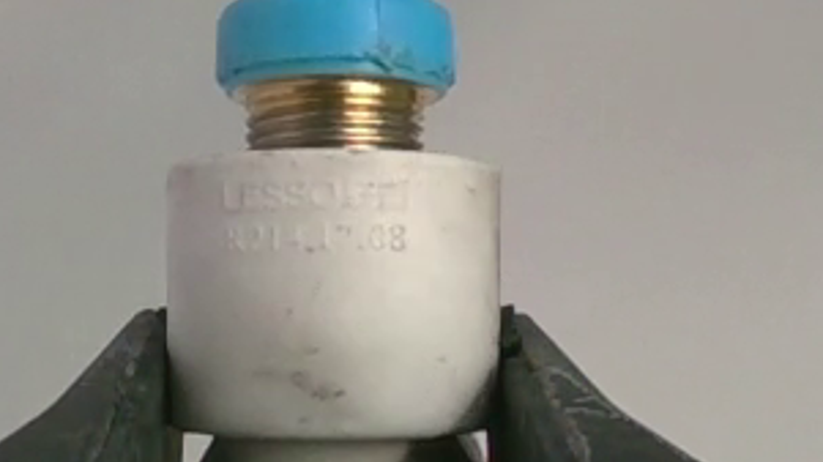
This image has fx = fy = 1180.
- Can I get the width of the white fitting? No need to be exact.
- 0.04 metres
